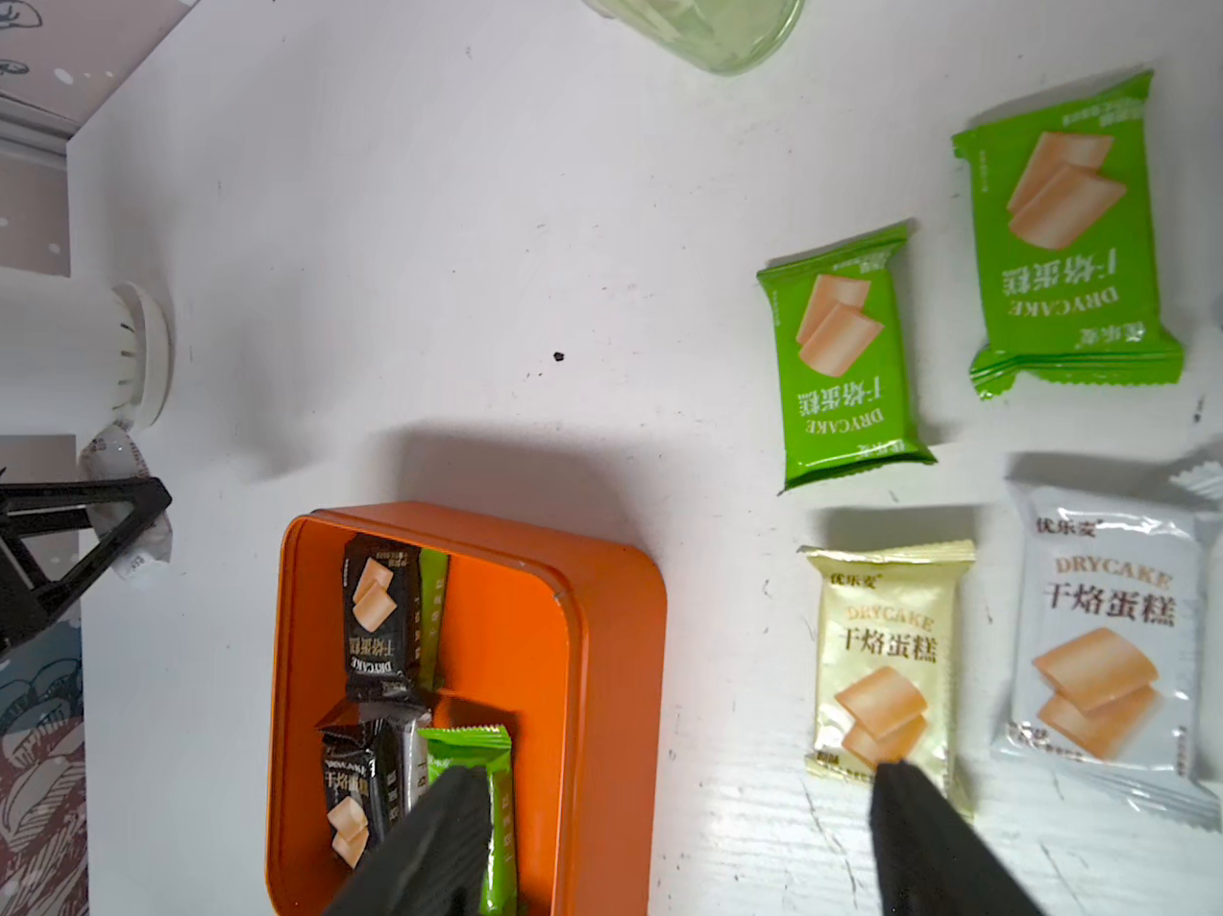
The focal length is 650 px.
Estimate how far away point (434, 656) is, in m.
0.325
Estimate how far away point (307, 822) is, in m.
0.321
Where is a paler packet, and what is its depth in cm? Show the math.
Pixel: (1110, 604)
Edges: (1107, 791), (1120, 494)
Span in pixels = √((1120 - 1107)² + (791 - 494)²) = 297 px
Actual span ≈ 7.7 cm
Depth = focal length · actual span / span in pixels = 650 · 7.7 / 297 = 16.9 cm
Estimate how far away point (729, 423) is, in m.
0.255
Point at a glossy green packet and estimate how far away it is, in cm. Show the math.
Pixel: (1059, 159)
Edges: (1047, 107), (1078, 383)
Span in pixels = √((1078 - 1047)² + (383 - 107)²) = 278 px
Actual span ≈ 7.7 cm
Depth = focal length · actual span / span in pixels = 650 · 7.7 / 278 = 18.0 cm
